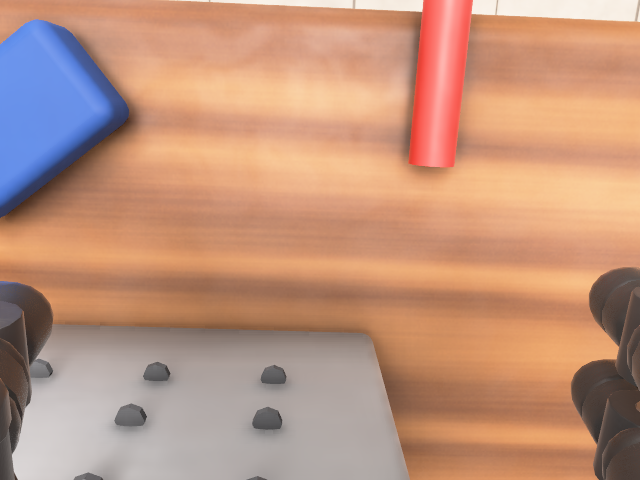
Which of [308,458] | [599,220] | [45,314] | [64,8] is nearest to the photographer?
[45,314]

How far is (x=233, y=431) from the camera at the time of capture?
19.9 cm

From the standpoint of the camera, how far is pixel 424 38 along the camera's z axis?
0.242 m

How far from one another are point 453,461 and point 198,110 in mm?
266

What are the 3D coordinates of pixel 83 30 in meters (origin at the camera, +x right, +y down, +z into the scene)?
(-0.121, -0.107, 0.255)

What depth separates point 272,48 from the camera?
258mm

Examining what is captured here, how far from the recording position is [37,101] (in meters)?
0.230

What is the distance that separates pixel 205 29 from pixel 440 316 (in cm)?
20.6

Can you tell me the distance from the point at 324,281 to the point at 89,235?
0.135 meters

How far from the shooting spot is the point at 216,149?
0.887 ft

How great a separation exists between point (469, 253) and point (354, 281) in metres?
0.068

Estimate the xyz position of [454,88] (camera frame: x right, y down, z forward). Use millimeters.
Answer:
(66, -74, 243)

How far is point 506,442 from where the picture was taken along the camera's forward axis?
1.044ft

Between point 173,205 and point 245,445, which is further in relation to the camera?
point 173,205

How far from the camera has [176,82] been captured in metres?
0.261

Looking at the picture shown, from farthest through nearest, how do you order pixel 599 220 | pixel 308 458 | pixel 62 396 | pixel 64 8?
1. pixel 599 220
2. pixel 64 8
3. pixel 62 396
4. pixel 308 458

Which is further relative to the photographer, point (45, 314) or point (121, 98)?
point (121, 98)

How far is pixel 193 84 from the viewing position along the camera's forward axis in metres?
0.262

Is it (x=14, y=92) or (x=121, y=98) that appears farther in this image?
(x=121, y=98)

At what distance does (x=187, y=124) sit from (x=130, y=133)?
1.23 inches

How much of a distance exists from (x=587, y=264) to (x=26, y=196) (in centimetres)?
31.4

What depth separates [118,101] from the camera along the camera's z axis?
24.7 centimetres

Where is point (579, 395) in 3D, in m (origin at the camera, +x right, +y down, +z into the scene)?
(0.078, 0.047, 0.150)
